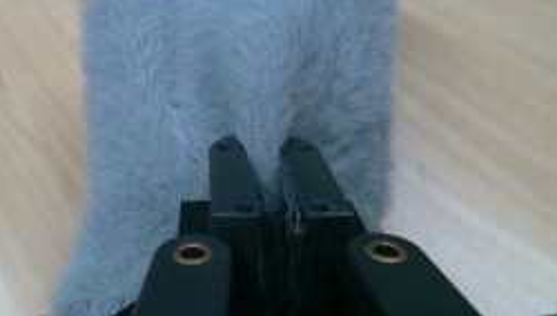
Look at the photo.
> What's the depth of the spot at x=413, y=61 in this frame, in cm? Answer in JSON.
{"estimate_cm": 21.4}
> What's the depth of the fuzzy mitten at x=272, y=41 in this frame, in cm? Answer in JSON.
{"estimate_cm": 11.7}
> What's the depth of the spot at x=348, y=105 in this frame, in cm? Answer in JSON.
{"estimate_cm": 14.0}
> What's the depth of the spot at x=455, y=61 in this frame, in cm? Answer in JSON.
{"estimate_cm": 21.4}
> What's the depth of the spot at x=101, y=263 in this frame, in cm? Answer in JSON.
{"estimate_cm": 13.0}
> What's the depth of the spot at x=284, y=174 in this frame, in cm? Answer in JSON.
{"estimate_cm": 9.6}
